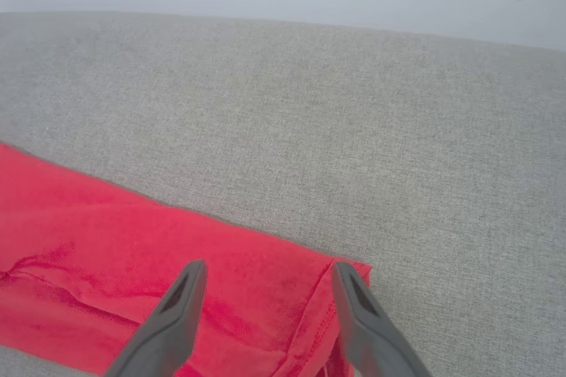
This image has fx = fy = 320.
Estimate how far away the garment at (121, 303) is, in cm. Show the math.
Actual size ≈ 12.3 cm
Endpoints: (97, 373), (158, 203)
Size in pixels = √((158 - 97)² + (373 - 203)²) = 181 px
Distance from the camera = focal length · actual size / size in pixels = 320 · 12.3 / 181 = 21.7 cm
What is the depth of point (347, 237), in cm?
22.6
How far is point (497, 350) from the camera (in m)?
0.191
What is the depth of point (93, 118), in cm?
30.4
